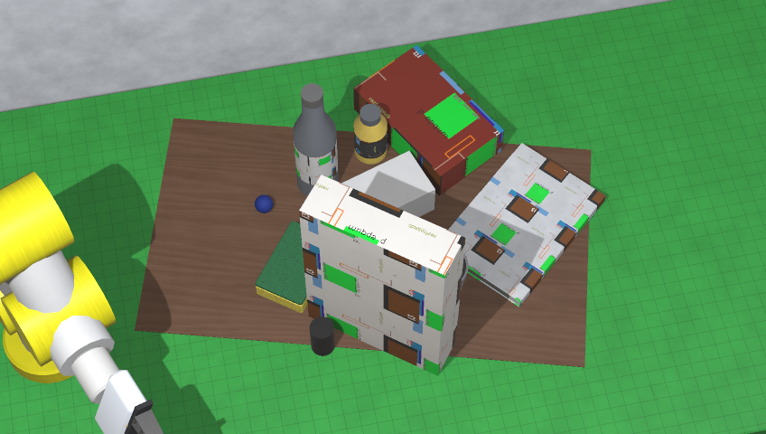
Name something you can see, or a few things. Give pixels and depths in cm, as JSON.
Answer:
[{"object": "box", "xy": [431, 118], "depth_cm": 231.7}, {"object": "bottle", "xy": [370, 135], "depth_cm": 228.2}]

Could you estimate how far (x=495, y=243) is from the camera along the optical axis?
2.26 m

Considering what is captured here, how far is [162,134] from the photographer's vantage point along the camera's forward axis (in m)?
2.37

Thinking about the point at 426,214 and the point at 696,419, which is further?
the point at 426,214

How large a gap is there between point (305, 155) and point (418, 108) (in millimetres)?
206

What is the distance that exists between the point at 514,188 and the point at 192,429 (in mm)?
576

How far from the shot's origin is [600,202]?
2297mm

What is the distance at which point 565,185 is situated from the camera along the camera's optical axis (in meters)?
2.31

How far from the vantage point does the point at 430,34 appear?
2.74m

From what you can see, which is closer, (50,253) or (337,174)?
(50,253)

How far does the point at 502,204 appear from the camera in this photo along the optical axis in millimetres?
2294

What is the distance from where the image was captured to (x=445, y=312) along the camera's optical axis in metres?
2.03

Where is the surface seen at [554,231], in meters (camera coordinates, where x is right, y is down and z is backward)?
(0.244, 0.021, -2.272)

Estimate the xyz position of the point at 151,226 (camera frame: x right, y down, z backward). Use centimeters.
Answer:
(-33.3, 1.4, -229.5)

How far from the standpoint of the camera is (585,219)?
2.28m

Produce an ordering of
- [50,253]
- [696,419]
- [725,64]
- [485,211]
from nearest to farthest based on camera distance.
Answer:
[50,253], [696,419], [485,211], [725,64]

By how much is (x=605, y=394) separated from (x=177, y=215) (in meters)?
0.66

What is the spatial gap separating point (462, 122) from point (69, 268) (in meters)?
0.69
